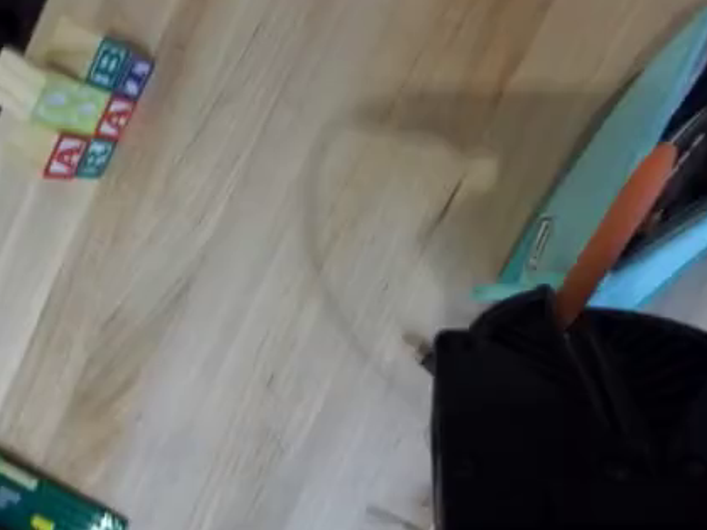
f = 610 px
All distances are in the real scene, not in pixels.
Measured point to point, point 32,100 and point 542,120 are 30.4 cm apart.
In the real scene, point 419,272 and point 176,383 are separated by 19.5 cm, point to point.
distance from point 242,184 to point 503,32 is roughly 20.4 cm
